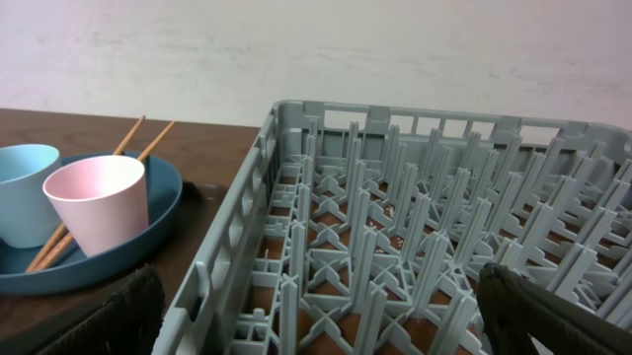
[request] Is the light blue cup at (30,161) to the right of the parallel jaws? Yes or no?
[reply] No
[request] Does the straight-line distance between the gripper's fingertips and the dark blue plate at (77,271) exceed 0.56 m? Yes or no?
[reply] No
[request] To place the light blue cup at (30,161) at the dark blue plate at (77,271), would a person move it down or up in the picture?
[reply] Down
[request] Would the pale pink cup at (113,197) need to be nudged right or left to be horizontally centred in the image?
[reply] Right
